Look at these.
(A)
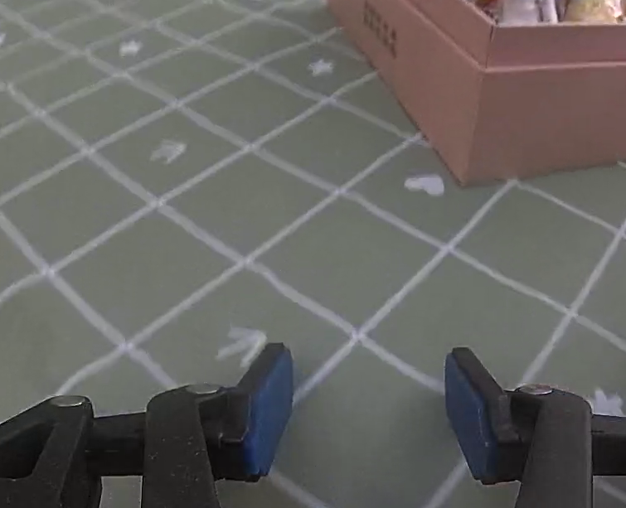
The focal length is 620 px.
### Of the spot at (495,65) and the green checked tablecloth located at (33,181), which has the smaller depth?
The spot at (495,65)

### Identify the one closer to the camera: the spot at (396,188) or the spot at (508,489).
The spot at (508,489)

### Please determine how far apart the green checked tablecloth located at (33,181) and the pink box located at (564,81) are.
0.217m

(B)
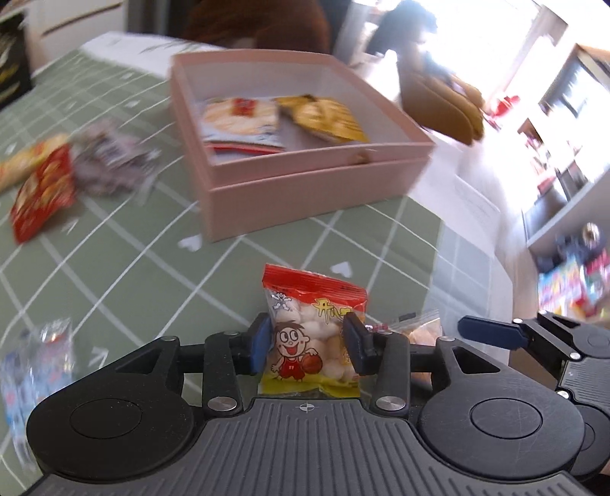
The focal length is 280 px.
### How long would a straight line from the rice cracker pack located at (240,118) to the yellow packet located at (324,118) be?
0.081m

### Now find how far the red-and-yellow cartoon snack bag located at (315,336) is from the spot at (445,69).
2.182m

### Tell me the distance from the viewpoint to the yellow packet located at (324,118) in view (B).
0.255m

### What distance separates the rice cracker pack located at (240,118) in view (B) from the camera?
0.251m

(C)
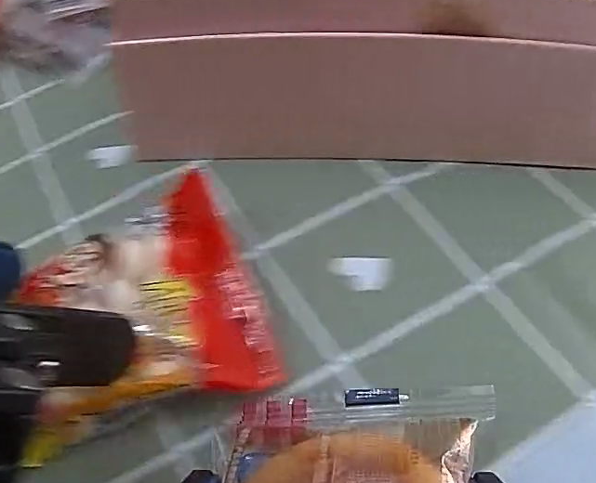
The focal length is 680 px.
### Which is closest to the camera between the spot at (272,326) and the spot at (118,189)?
The spot at (272,326)

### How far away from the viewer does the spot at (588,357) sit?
0.186m

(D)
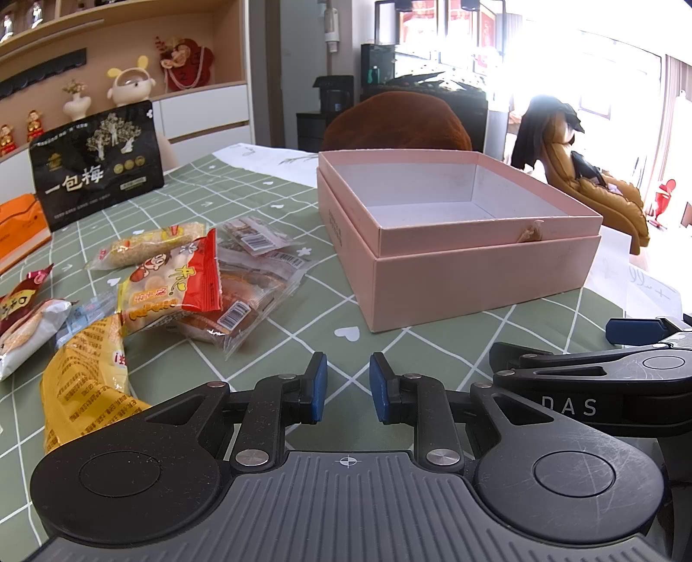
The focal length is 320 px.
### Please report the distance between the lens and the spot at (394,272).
0.174m

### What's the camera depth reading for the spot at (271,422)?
0.074m

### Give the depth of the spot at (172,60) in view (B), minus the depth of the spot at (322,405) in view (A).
0.045m

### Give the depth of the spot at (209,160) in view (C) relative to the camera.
0.250m

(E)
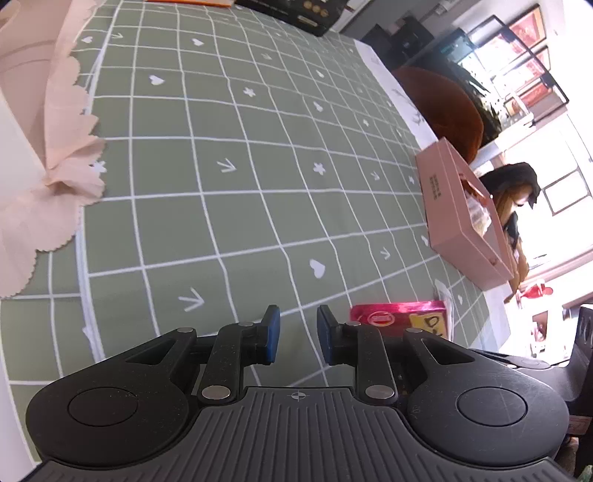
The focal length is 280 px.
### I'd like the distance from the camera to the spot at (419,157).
0.442m

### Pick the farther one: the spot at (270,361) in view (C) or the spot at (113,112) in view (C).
The spot at (113,112) in view (C)

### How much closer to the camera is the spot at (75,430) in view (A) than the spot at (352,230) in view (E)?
0.177m

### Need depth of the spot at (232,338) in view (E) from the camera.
0.091m

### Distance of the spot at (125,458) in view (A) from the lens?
0.093m

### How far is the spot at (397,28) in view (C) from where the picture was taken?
0.205m

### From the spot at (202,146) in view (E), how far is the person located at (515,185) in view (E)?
2.201m

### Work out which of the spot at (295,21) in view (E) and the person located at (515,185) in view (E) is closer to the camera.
The spot at (295,21) in view (E)

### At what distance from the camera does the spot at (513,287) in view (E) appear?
1.517m

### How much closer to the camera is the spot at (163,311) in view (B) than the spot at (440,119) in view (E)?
0.782m

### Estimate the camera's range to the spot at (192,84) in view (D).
1.250m

